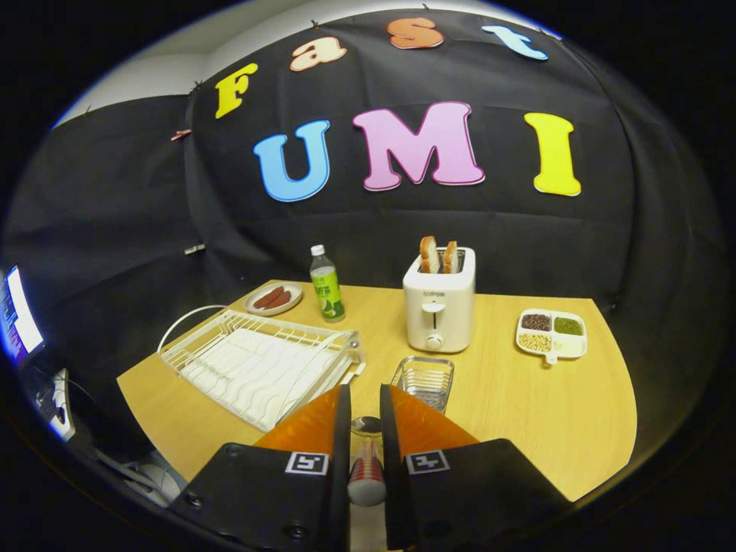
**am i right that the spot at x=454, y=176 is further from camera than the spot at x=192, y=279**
no

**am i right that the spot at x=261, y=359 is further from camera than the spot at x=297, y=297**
no

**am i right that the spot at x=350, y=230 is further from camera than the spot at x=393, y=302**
yes

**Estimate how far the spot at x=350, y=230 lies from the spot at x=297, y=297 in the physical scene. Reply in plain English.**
From the spot at x=297, y=297 to the spot at x=350, y=230 it is 0.289 meters.

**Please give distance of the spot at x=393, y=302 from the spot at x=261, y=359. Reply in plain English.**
Measured in 3D, the distance from the spot at x=393, y=302 to the spot at x=261, y=359 is 0.377 meters.

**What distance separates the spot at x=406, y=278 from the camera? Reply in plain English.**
The distance between the lens and the spot at x=406, y=278 is 0.424 meters.

